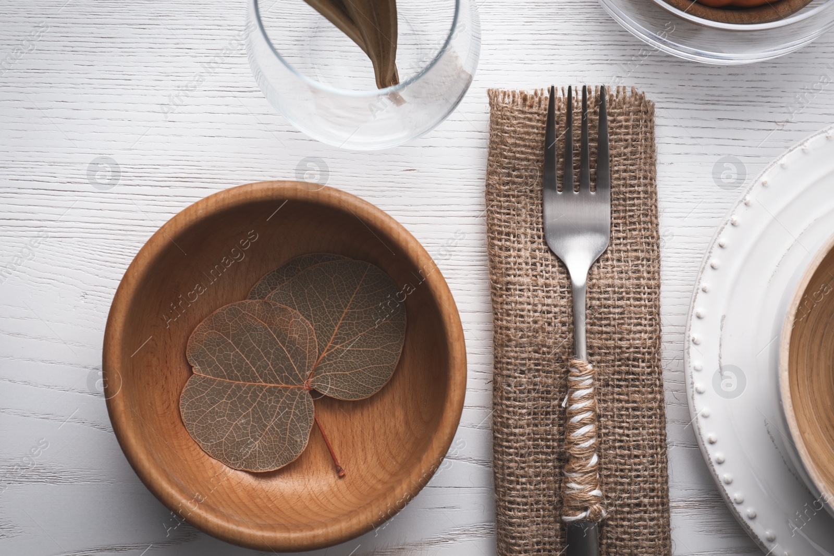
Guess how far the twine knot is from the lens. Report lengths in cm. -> 26.8
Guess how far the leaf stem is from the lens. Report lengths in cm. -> 27.7
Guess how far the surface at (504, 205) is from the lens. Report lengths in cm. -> 28.4
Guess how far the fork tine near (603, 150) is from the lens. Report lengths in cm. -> 27.6
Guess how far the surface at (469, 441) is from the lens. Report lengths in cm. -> 29.0
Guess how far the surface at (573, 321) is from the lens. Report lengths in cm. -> 27.7
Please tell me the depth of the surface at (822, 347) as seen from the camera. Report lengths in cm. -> 26.1
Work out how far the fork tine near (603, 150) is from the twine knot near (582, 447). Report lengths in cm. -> 11.8
